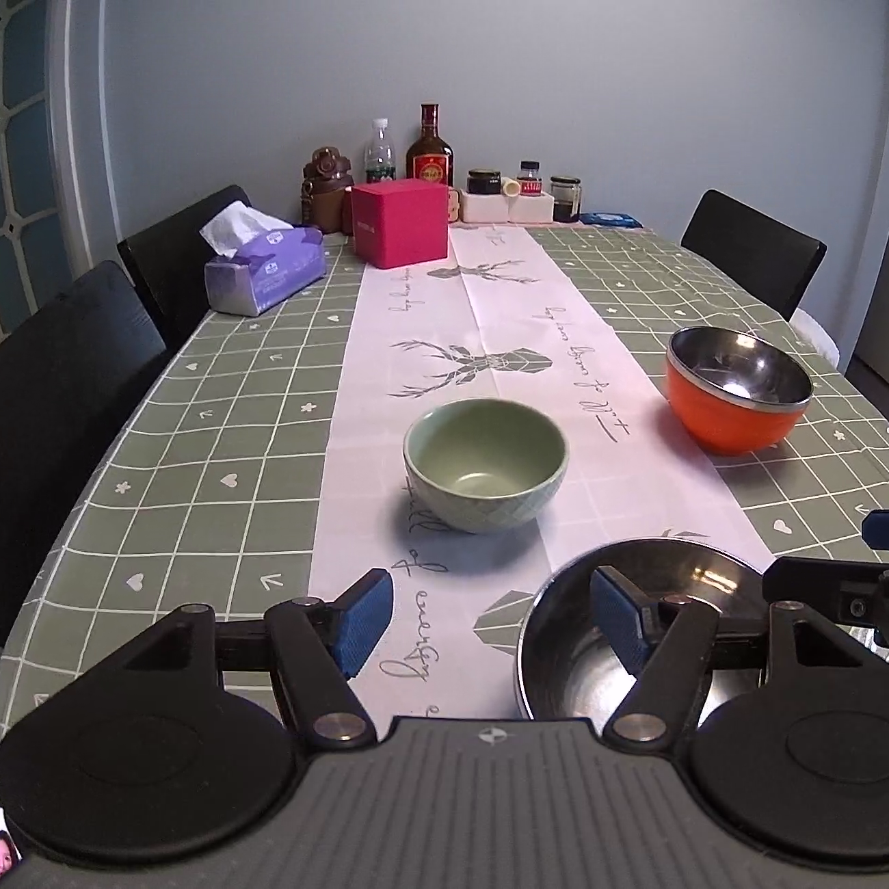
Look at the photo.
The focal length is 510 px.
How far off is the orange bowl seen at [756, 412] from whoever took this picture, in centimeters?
33.1 cm
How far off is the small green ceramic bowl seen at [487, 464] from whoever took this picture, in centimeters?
34.9 cm
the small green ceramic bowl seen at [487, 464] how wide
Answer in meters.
0.097 m
